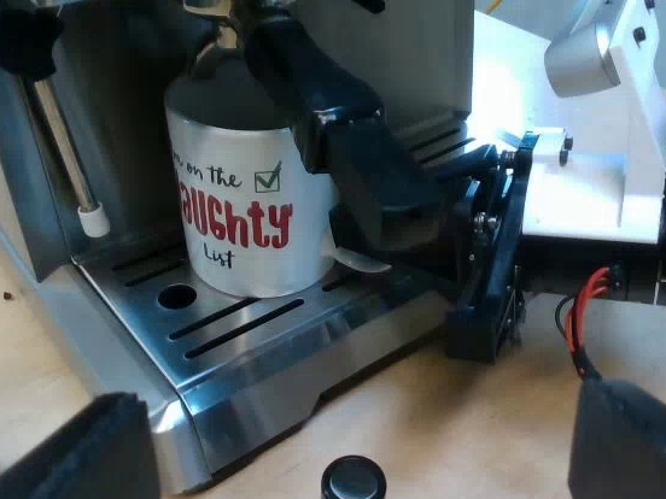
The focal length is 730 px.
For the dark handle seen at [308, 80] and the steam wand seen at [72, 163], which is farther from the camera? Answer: the steam wand
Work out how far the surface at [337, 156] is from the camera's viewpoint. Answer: 0.217 meters
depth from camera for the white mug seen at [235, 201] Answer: 0.323 meters
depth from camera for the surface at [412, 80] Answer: 0.483 meters
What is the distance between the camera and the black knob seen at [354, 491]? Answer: 0.264 meters
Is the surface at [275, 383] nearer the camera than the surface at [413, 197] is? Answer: no
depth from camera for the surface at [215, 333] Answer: 0.343 meters
